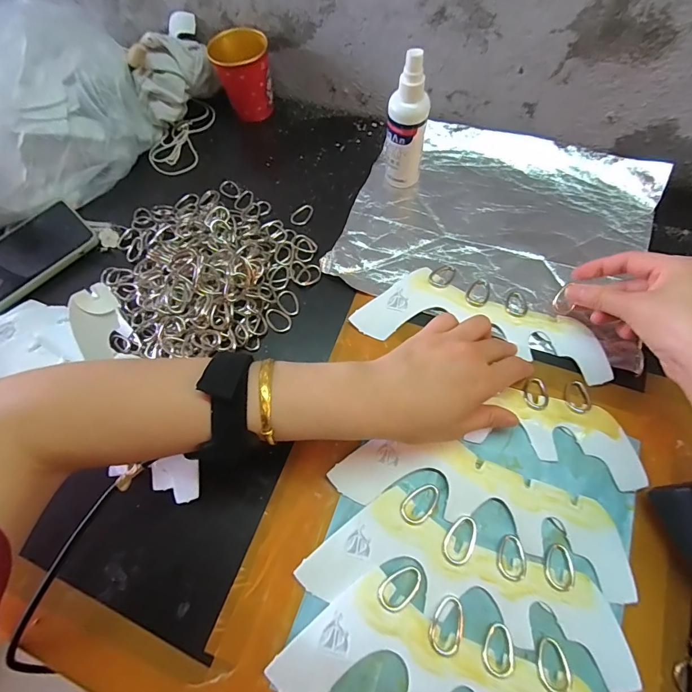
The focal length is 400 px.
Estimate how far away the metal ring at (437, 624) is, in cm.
26.7
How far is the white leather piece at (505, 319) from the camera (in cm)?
36.3
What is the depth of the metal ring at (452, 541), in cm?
28.8
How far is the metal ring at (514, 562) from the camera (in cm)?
28.5
